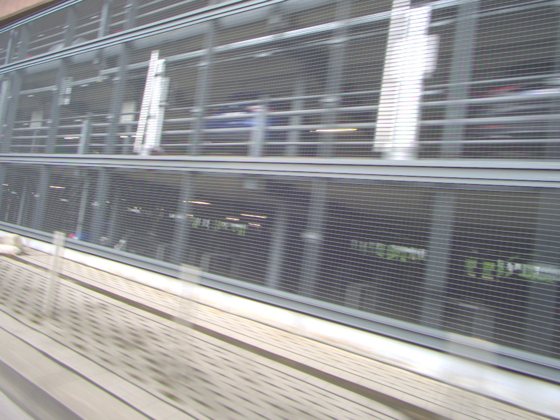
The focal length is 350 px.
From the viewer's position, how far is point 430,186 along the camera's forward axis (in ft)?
13.7

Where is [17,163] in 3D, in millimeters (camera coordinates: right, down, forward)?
(-6988, -1193, 9105)

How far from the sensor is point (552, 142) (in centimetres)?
373

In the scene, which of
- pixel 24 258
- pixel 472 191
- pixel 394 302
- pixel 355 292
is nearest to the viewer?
pixel 472 191

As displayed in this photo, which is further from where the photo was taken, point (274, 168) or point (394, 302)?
point (394, 302)

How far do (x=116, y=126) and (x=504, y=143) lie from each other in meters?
6.99

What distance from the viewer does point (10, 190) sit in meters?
9.13

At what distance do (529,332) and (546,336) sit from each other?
13.2 inches

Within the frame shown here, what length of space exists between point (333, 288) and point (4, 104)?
11379 millimetres

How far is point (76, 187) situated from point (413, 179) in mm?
7092

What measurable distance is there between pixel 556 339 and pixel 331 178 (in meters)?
7.74

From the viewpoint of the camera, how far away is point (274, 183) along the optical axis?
5.09 m

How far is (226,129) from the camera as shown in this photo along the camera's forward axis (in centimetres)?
601

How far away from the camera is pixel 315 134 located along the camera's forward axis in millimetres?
4772

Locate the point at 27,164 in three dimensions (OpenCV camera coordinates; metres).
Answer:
(-6.65, -1.15, 9.01)

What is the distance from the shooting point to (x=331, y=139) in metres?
4.80

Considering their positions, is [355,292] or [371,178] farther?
[355,292]

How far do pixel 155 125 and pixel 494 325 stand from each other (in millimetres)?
9321

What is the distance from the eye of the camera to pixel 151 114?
6583 mm

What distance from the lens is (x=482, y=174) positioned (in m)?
3.72

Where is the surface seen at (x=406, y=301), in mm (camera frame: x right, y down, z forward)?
(3942, 2747, 10773)

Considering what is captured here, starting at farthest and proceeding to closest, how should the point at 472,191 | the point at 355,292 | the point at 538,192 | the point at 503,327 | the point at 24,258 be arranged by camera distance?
the point at 355,292 → the point at 503,327 → the point at 24,258 → the point at 472,191 → the point at 538,192

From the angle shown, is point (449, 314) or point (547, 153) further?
point (449, 314)
